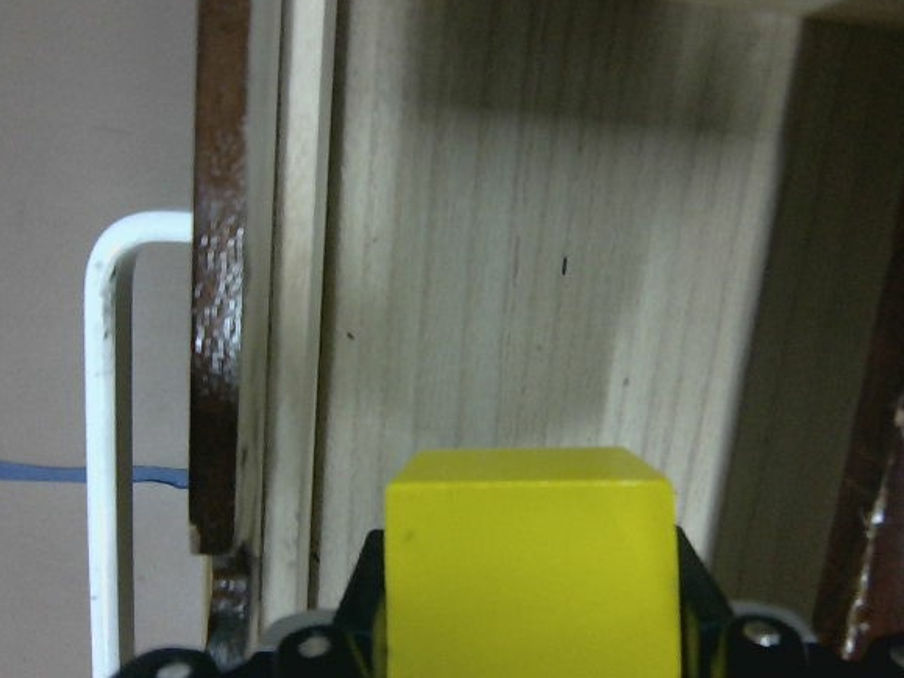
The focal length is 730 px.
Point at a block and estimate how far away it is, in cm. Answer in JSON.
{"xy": [531, 561], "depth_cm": 12.7}
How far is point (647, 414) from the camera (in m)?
0.231
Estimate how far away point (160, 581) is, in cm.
36.7
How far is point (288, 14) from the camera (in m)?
0.153
